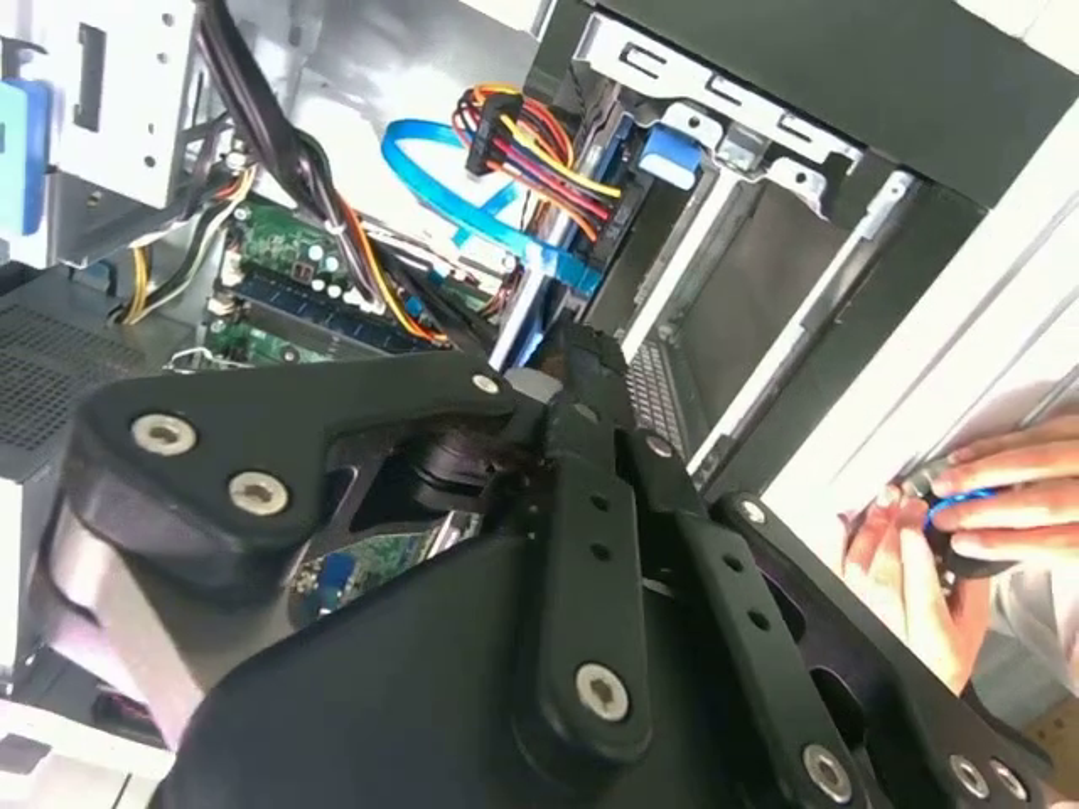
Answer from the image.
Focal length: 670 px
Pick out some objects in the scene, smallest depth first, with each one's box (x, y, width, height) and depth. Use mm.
metal drive bay bracket: [575, 13, 287, 154]; 170 mm
metal drive bay bracket: [49, 0, 147, 207]; 184 mm
blue plastic latch: [639, 125, 62, 65]; 192 mm
metal drive bay bracket: [627, 101, 214, 118]; 195 mm
metal drive bay bracket: [688, 170, 229, 312]; 197 mm
multicolored power cable: [452, 84, 168, 157]; 199 mm
green motherboard: [238, 202, 108, 83]; 357 mm
green motherboard: [204, 319, 132, 47]; 389 mm

